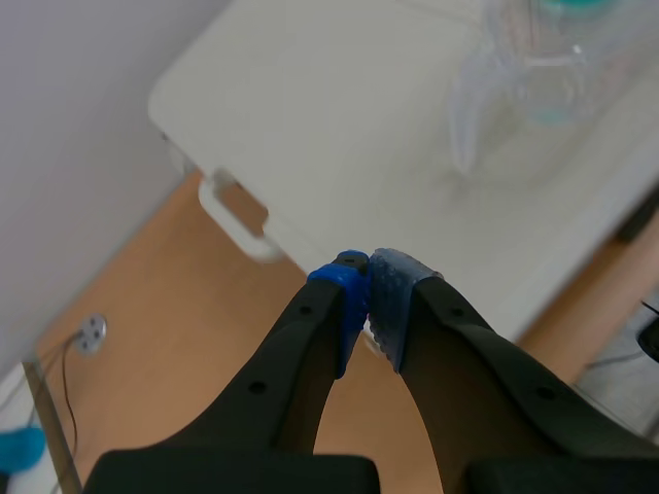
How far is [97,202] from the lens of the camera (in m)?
0.713

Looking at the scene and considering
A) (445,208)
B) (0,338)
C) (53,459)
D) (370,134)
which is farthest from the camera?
(0,338)

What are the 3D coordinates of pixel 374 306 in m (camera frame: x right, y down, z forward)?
(0.013, 0.016, 0.125)

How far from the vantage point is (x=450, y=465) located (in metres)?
0.087

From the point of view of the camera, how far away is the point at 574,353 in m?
0.439

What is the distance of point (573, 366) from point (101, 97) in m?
0.749

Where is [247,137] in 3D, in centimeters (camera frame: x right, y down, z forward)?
(-9.0, -12.3, 42.4)

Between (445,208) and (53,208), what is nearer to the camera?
(445,208)

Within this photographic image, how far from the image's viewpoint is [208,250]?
0.680m

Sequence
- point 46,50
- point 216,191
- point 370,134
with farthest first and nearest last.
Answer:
1. point 46,50
2. point 216,191
3. point 370,134

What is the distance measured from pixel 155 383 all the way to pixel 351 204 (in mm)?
466

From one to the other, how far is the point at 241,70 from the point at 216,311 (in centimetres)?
34.7

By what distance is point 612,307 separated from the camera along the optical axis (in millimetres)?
438

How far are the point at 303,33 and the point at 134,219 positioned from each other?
507 mm

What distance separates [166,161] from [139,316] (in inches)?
11.45

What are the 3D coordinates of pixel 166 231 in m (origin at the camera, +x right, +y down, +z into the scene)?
(-0.306, -0.044, 0.741)

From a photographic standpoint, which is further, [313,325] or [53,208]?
[53,208]

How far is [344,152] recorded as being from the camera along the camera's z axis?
1.205 ft

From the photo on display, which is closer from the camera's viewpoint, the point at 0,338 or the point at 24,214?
the point at 24,214

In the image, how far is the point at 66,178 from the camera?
657 millimetres

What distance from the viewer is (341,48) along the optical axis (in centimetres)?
42.5

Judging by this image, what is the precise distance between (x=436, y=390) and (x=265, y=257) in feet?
1.002

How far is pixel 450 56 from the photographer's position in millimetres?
365
